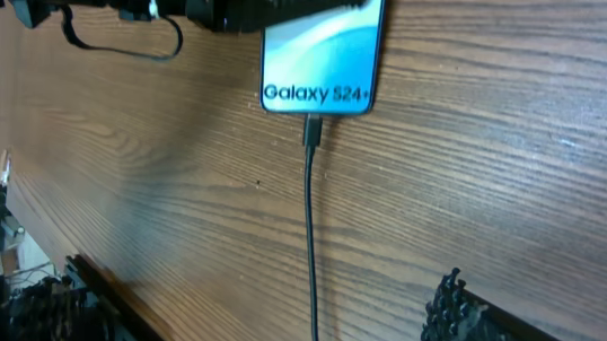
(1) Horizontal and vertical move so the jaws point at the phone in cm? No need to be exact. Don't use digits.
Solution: Right by four centimetres and up by four centimetres.
